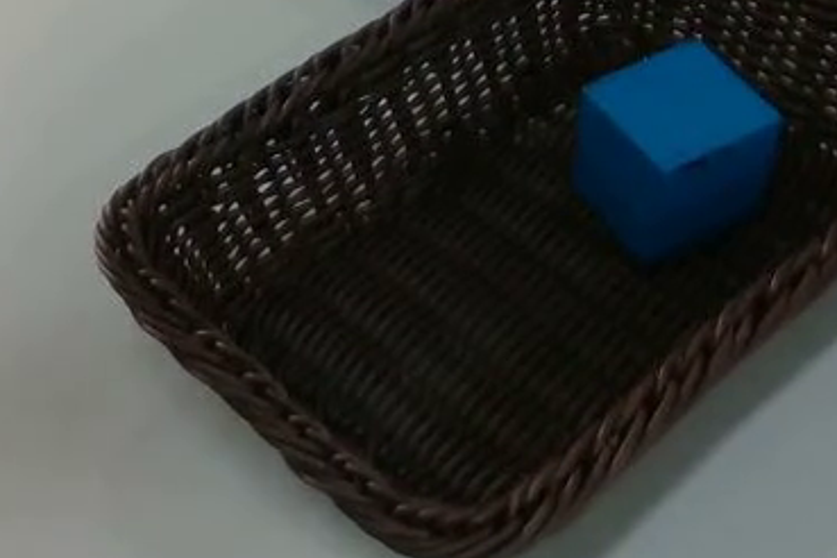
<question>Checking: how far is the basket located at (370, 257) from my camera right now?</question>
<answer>~52.7 centimetres.</answer>
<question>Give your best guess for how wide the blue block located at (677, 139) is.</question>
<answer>~7.4 centimetres.</answer>
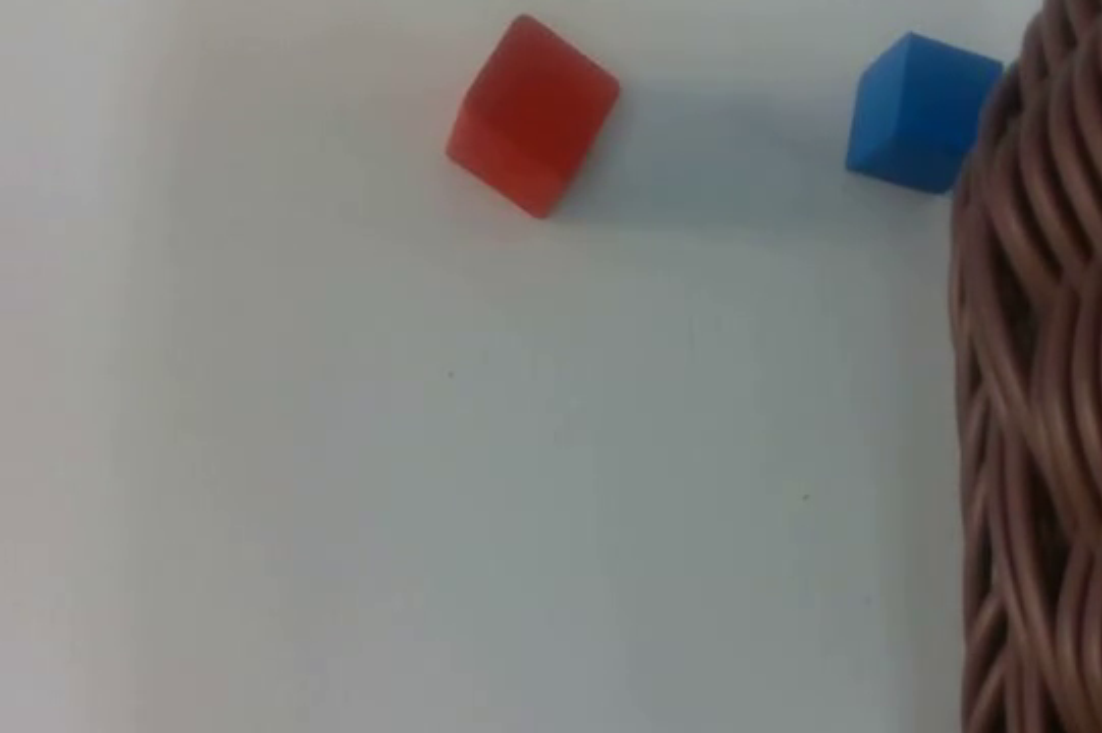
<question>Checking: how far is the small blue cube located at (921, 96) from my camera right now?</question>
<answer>~32.6 centimetres.</answer>
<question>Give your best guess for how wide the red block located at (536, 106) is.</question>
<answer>~3.0 centimetres.</answer>
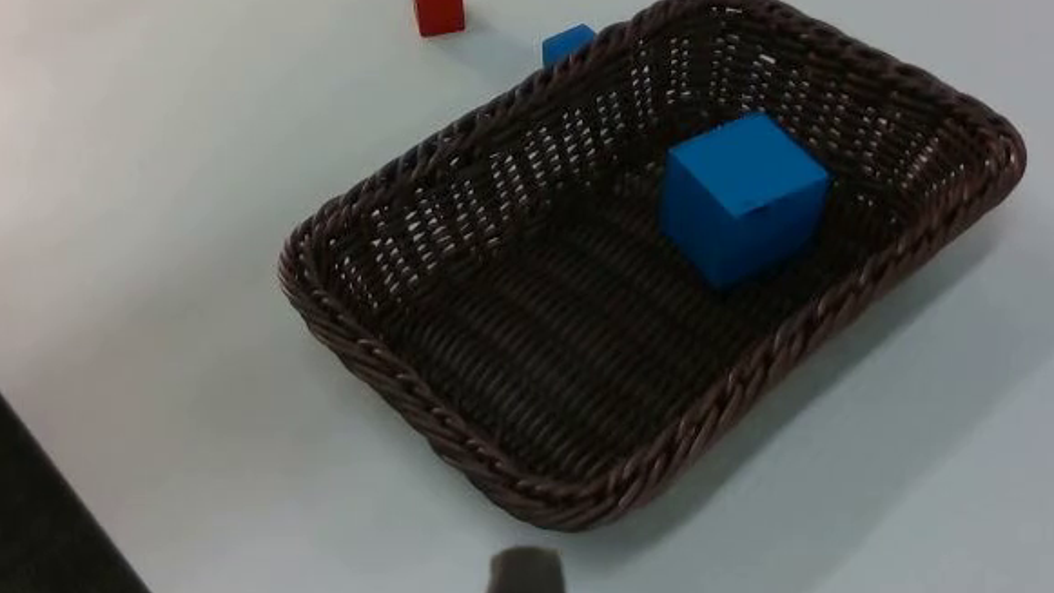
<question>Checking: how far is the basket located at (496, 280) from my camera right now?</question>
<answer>~52.9 centimetres.</answer>
